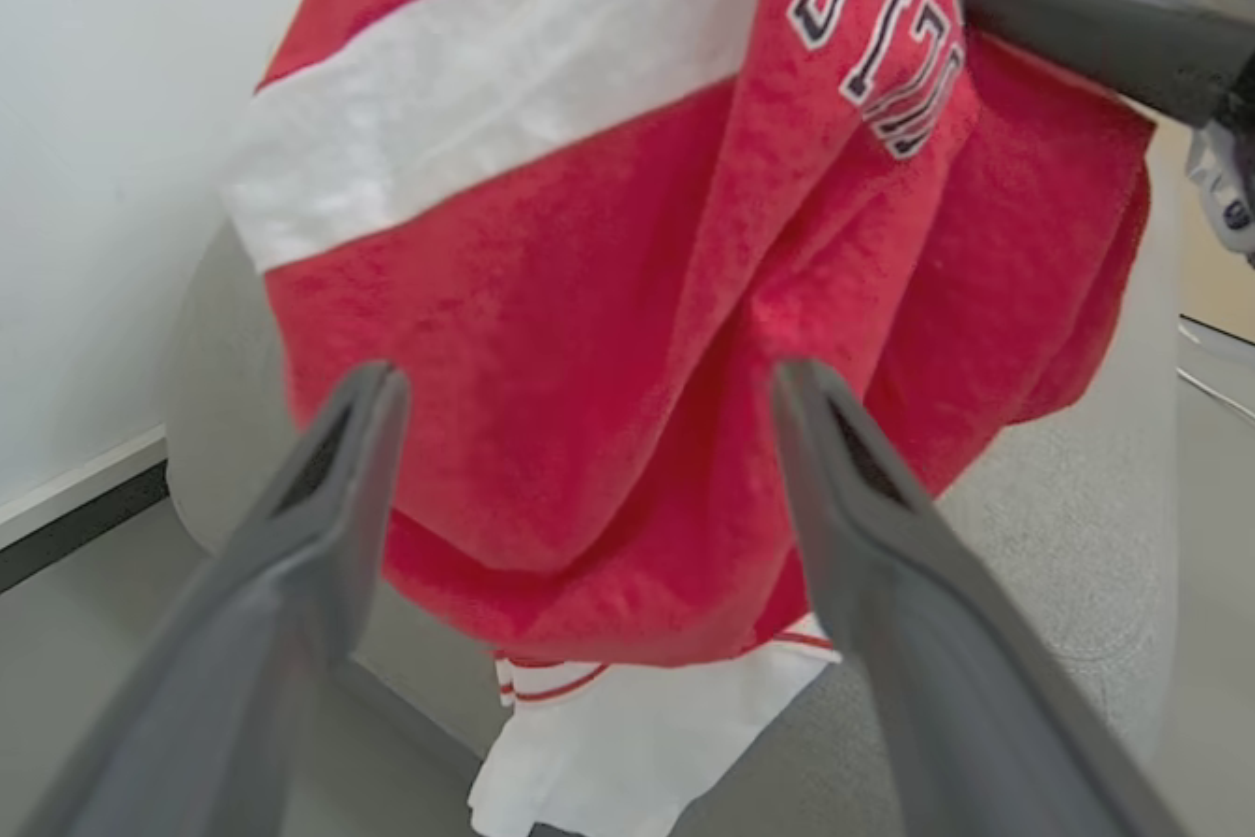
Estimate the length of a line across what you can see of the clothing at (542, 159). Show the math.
Actual size ~ 18.3 cm
Edges: (230, 209), (1057, 78)
Size in the image = sqrt((1057 - 230)**2 + (209 - 78)**2) = 837 px
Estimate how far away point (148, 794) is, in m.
0.060
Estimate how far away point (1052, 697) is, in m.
0.064
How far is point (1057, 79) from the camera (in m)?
0.203
